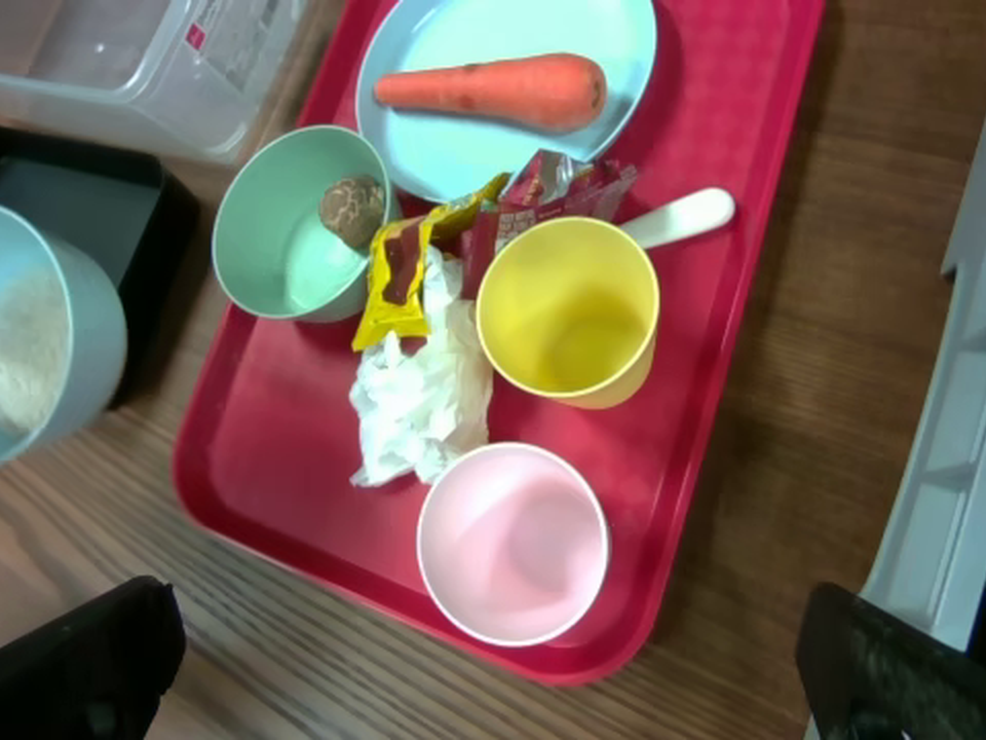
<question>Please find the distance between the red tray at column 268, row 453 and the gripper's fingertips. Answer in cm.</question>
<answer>33.5 cm</answer>
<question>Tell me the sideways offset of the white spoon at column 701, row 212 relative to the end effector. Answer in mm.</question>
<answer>110 mm right</answer>
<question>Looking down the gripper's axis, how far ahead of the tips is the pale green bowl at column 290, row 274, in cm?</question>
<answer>34.2 cm</answer>
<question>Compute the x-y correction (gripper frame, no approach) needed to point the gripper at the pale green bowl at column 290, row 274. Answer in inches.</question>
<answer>4.9 in left / 2.0 in down</answer>
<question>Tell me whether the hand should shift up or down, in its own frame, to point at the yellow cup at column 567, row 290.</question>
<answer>Down</answer>
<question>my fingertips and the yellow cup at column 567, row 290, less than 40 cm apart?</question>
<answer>Yes</answer>
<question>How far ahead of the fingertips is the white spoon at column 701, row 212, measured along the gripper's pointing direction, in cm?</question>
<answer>26.9 cm</answer>
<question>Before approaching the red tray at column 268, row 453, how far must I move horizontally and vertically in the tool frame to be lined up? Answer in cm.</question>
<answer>13.1 cm left / 14.3 cm down</answer>
